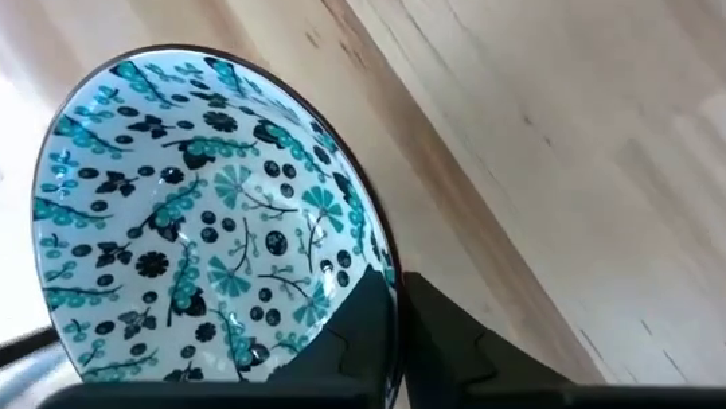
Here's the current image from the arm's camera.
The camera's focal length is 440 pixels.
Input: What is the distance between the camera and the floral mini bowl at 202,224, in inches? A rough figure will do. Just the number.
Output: 6
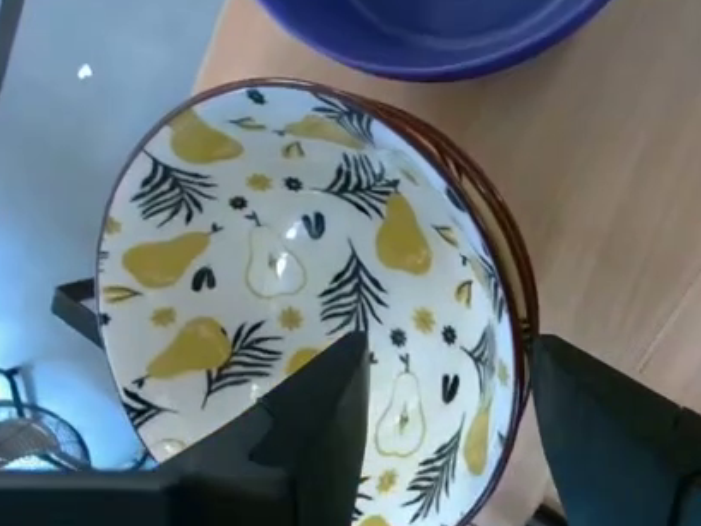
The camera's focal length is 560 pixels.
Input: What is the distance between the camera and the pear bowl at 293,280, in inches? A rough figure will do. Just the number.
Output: 7
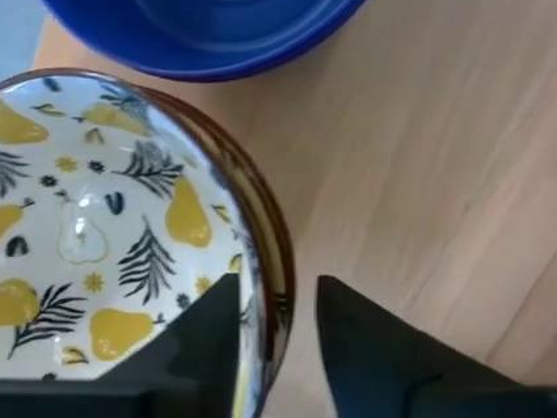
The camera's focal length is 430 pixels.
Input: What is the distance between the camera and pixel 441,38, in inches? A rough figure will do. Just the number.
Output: 6
